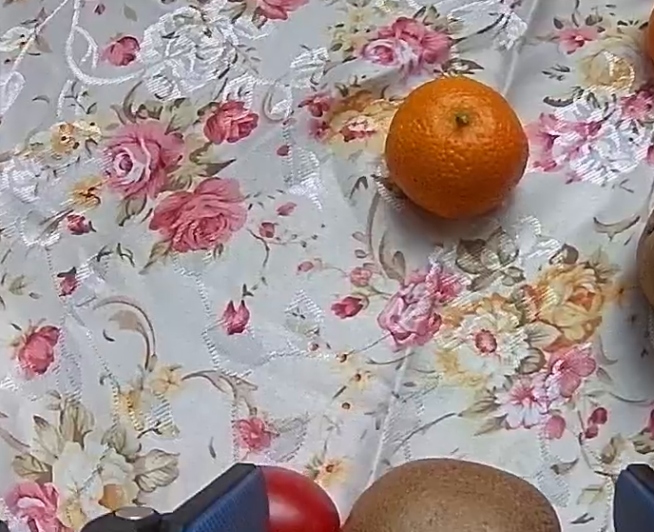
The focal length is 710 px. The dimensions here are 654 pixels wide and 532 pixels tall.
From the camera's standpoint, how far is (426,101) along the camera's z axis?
194 mm

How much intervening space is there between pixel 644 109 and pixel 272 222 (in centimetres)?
12.9

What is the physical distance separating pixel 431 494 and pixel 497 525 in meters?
0.017

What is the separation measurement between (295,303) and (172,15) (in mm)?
117

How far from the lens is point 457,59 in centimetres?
22.9

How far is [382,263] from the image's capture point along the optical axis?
0.684ft

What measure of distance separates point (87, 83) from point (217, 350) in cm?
10.8

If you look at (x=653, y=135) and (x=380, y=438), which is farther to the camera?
(x=653, y=135)

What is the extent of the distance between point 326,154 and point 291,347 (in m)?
0.061

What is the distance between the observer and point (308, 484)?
0.556 ft

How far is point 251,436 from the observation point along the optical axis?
0.644 ft

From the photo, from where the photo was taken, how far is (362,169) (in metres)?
0.217

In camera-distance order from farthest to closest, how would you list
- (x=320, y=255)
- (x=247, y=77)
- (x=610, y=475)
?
1. (x=247, y=77)
2. (x=320, y=255)
3. (x=610, y=475)

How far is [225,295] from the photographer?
20.9 centimetres

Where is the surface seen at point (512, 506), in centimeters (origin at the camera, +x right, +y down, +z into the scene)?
(4.2, 5.5, 15.2)

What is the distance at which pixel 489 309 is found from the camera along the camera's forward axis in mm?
202

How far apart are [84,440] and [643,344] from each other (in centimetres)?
17.0

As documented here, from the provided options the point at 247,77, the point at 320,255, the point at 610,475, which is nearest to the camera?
the point at 610,475

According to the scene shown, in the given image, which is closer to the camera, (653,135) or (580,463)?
(580,463)

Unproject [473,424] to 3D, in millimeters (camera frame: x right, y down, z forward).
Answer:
(41, 45, 193)

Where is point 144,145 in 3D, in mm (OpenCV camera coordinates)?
(-60, -40, 226)

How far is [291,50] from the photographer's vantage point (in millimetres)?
233
